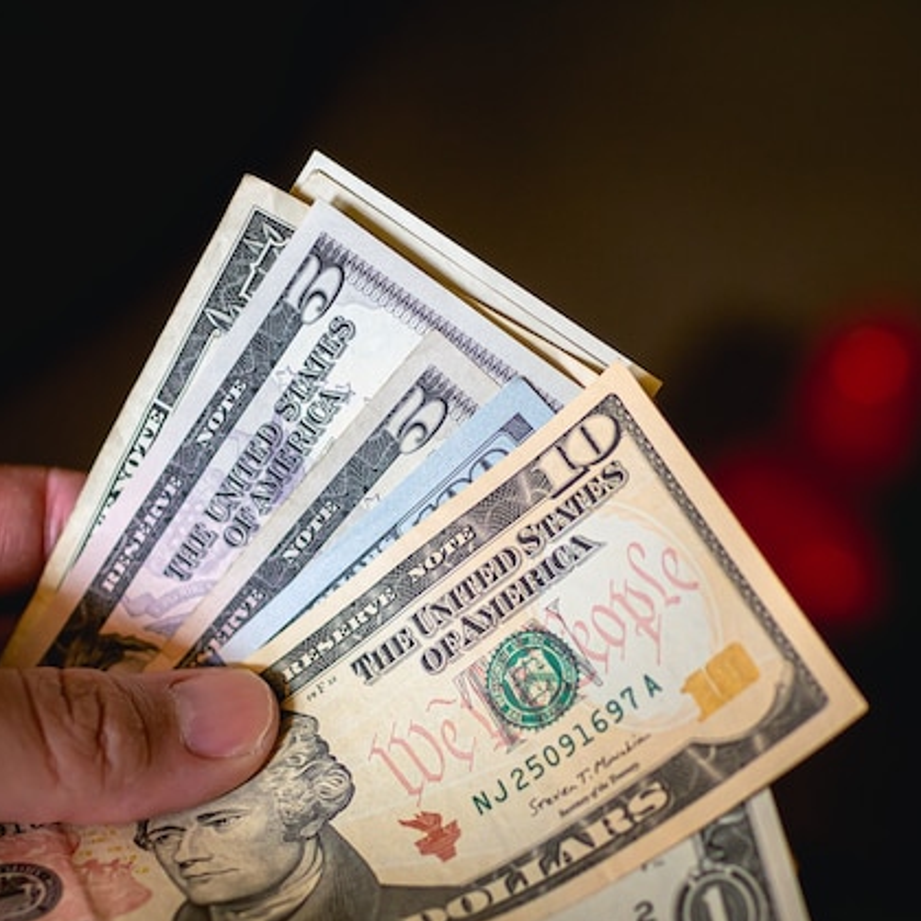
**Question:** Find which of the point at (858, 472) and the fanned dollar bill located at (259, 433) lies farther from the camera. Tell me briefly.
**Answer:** It would be the point at (858, 472).

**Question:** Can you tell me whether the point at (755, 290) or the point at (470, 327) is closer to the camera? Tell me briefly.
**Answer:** It looks like the point at (470, 327) is nearer.

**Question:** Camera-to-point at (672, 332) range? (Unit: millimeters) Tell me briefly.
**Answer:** I'd say 328 mm.

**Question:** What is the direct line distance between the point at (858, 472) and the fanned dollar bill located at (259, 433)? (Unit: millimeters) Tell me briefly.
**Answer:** The distance is about 140 mm.

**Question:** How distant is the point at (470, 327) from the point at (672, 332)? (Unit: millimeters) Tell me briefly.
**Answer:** About 106 mm apart.

